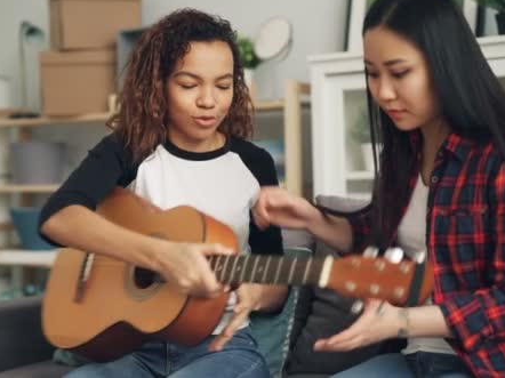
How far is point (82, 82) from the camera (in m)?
2.98
